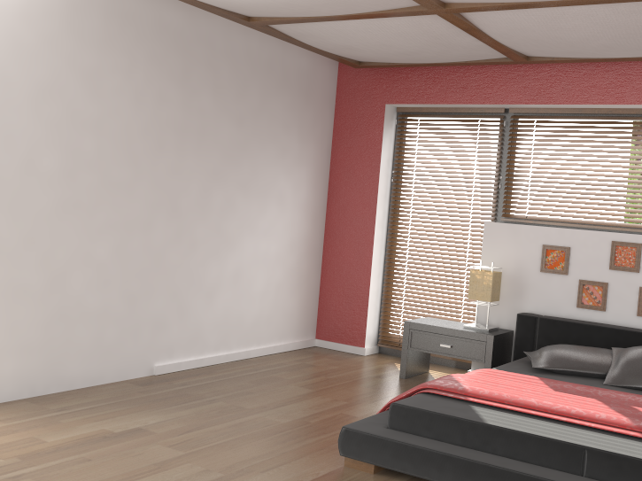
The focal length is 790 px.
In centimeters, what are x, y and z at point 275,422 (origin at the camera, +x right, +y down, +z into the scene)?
(-25, 100, 436)

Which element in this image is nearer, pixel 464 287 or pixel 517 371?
pixel 517 371

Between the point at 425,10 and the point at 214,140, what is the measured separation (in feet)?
6.08

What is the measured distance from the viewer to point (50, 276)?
4.52m

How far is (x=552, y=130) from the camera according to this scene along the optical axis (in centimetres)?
589

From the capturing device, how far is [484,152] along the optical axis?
6.17m

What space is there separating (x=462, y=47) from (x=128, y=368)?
3032 mm

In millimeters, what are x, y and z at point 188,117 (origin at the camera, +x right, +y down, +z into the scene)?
(-890, -827, 5304)

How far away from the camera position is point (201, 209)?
18.0 feet

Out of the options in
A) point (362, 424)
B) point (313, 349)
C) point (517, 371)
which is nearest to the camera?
point (362, 424)

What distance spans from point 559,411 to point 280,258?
10.2 feet

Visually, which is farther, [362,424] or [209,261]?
[209,261]

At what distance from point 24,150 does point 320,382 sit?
2441 millimetres

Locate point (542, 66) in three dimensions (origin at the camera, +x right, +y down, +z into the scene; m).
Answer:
(1.64, -1.29, 5.75)

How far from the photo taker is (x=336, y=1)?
4314mm

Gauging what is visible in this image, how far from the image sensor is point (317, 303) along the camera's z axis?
22.4ft

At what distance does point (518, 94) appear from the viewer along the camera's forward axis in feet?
19.2

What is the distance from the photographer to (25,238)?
436cm

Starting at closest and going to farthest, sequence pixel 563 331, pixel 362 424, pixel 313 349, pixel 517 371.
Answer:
pixel 362 424 → pixel 517 371 → pixel 563 331 → pixel 313 349

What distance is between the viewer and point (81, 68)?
15.0 ft

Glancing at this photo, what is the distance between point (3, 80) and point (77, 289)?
49.6 inches

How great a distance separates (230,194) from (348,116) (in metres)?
1.49

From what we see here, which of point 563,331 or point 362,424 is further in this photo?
point 563,331
